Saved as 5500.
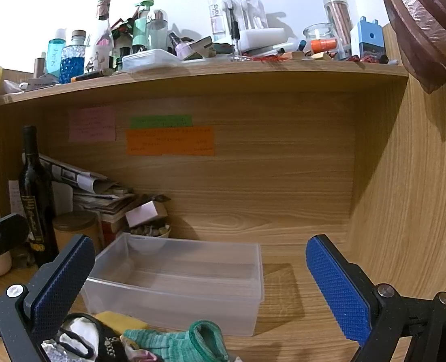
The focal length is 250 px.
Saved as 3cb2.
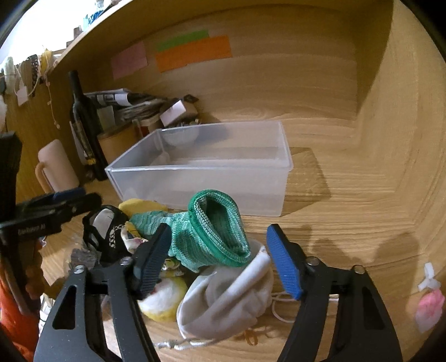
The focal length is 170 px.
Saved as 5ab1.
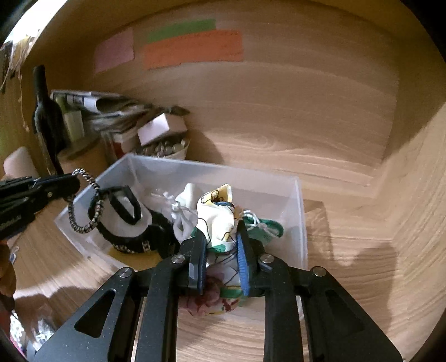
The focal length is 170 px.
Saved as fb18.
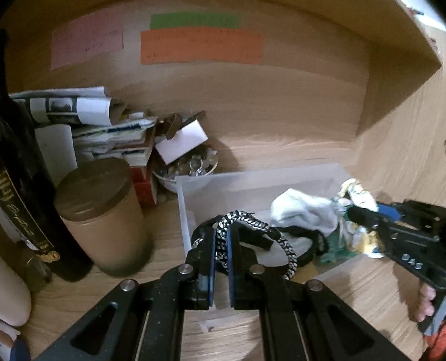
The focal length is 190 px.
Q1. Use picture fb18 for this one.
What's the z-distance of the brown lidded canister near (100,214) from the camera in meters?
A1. 0.124 meters

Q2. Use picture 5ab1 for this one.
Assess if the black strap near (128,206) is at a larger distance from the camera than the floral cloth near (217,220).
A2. yep

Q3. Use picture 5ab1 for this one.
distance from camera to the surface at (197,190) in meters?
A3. 0.179 meters

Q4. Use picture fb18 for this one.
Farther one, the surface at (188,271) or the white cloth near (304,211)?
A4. the white cloth near (304,211)

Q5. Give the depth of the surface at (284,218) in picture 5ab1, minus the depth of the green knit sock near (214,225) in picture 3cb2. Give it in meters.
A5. 0.105 meters

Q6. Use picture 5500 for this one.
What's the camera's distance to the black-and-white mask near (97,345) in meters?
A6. 0.198 meters

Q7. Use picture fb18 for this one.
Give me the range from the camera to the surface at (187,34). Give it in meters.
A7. 0.224 meters

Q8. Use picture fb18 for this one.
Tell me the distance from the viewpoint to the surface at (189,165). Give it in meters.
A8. 0.266 meters

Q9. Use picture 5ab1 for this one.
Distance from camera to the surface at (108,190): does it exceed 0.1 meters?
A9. yep

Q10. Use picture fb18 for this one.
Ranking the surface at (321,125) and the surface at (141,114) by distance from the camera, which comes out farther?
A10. the surface at (321,125)

